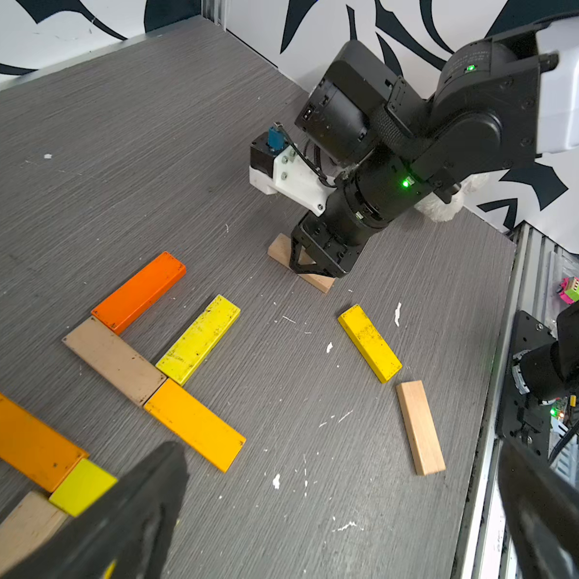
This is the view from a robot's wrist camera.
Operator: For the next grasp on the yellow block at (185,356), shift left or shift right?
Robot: left
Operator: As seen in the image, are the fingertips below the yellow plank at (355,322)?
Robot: yes
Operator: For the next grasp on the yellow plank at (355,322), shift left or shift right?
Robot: right
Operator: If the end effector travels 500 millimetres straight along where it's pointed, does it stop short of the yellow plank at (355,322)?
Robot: no
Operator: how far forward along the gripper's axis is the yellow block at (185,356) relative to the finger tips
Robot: 0.187 metres
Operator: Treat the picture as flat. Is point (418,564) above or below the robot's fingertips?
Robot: below
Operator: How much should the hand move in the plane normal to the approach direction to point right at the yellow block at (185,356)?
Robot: left: 0.144 metres, down: 0.118 metres
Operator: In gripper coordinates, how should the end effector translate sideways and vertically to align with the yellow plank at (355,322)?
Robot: right: 0.028 metres, down: 0.137 metres
